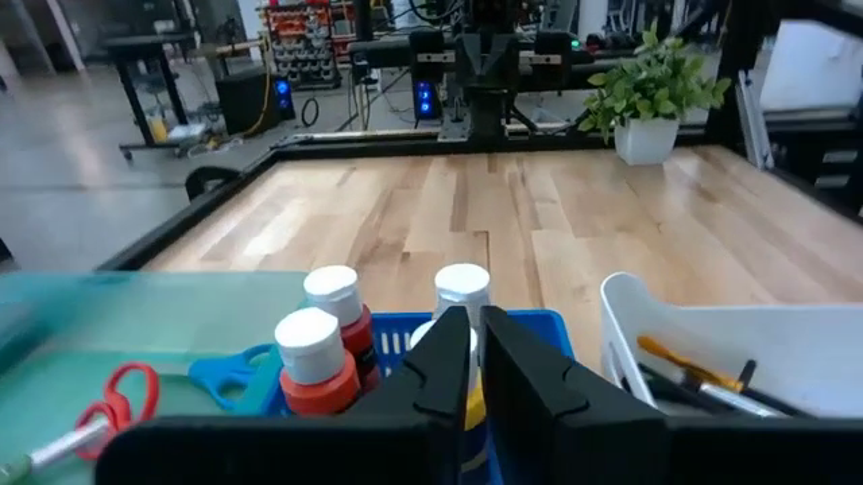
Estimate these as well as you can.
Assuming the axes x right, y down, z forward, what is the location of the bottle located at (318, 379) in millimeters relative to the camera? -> (-49, 56, 183)
